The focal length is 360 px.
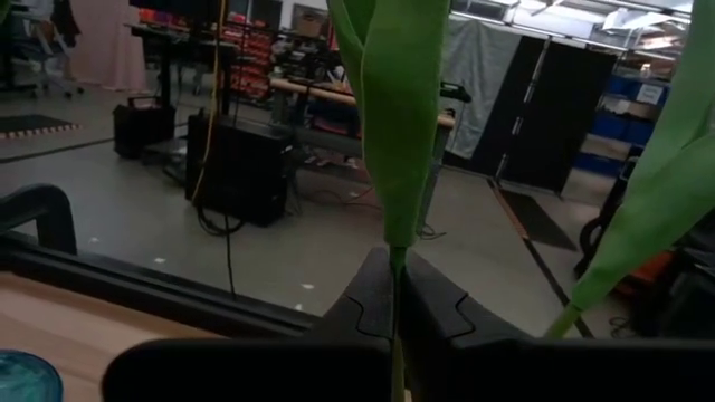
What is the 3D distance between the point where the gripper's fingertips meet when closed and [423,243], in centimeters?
241.2

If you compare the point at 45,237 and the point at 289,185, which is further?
the point at 289,185

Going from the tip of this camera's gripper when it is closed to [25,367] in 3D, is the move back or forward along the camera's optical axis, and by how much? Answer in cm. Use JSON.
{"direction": "forward", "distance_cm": 3.3}

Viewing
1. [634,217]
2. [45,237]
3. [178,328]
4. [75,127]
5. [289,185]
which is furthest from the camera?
[75,127]

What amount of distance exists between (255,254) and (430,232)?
4.262ft

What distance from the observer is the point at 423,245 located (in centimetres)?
245.1

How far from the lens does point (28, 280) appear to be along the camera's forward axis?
0.29 metres

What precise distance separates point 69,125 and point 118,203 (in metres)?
1.60

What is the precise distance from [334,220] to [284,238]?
1.532 feet

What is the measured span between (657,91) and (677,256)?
334.0 cm

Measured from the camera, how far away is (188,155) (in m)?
2.12

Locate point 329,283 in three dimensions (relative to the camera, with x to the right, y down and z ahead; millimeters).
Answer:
(-157, 400, 1812)

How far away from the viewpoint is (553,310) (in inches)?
79.41

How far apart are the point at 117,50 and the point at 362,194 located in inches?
139.07

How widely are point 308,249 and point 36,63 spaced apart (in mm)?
3881

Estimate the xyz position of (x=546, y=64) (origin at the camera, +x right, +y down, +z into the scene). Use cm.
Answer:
(204.8, -152.5, 395.4)

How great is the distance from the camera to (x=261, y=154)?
2.04 m

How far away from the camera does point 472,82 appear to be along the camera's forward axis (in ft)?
13.56

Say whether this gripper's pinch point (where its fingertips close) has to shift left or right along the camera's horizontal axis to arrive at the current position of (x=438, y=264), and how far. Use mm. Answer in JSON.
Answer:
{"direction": "right", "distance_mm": 472}

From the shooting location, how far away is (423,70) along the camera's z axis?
0.07 metres

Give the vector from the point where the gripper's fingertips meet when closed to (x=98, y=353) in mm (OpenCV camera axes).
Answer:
(-191, 85, 138)

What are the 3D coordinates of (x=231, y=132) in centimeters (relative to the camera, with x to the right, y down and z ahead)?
(-72.1, -39.6, 202.8)

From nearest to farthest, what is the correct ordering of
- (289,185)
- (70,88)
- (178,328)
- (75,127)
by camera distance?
1. (178,328)
2. (289,185)
3. (75,127)
4. (70,88)

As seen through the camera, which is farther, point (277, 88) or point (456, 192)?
point (456, 192)

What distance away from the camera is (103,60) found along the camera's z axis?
4.20m

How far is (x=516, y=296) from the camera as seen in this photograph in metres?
2.09

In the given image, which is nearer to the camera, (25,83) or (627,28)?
(25,83)
